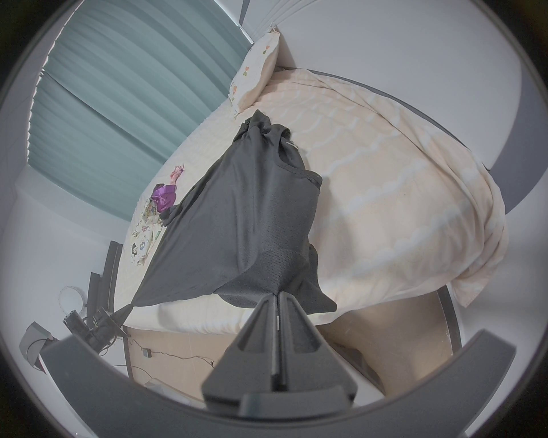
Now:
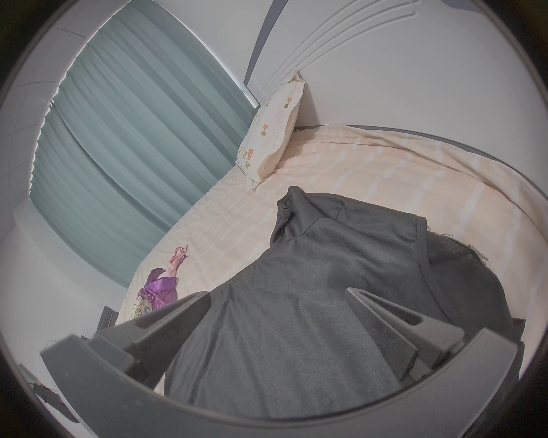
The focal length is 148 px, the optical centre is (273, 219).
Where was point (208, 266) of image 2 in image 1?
[198, 170]
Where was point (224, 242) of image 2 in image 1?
[209, 154]
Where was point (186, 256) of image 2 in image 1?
[183, 170]
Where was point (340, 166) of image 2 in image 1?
[292, 101]
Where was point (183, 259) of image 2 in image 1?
[181, 173]
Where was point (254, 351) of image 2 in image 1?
[214, 201]
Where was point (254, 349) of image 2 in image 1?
[214, 200]
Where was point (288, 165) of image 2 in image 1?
[264, 99]
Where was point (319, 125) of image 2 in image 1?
[295, 67]
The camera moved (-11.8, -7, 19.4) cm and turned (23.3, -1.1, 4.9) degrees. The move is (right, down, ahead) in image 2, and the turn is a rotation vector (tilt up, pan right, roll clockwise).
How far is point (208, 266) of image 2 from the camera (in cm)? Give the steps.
Match in image 1: (198, 170)
Lens distortion: too large to triangulate
Depth by eye ~ 38.4 cm
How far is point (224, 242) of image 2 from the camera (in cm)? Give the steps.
Match in image 1: (209, 154)
Lens distortion: too large to triangulate
Depth by eye ~ 41.3 cm
